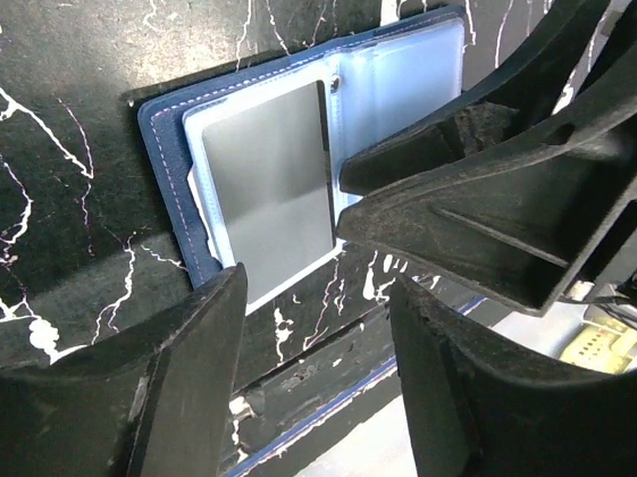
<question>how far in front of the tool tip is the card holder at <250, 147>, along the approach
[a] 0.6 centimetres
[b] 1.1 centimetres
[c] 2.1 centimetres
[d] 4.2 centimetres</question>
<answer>d</answer>
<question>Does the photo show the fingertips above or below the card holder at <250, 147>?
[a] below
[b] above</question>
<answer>a</answer>
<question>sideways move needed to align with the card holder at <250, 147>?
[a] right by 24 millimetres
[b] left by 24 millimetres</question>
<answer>b</answer>
